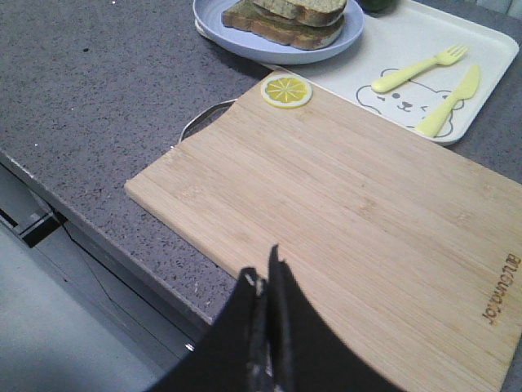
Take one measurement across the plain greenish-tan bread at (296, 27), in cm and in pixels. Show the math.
Actual span: about 15.2 cm
Opposite edges: (221, 15), (337, 35)
Span in pixels = sqrt((337 - 221)^2 + (35 - 15)^2) = 118 px
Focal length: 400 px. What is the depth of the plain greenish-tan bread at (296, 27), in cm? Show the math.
Depth = focal length * actual span / span in pixels = 400 * 15.2 / 118 = 51.5 cm
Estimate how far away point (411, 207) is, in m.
0.362
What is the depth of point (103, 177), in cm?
38.7
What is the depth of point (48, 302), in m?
1.156
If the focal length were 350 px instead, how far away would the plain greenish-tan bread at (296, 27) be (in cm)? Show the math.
Depth = focal length * actual span / span in pixels = 350 * 15.2 / 118 = 45.1 cm
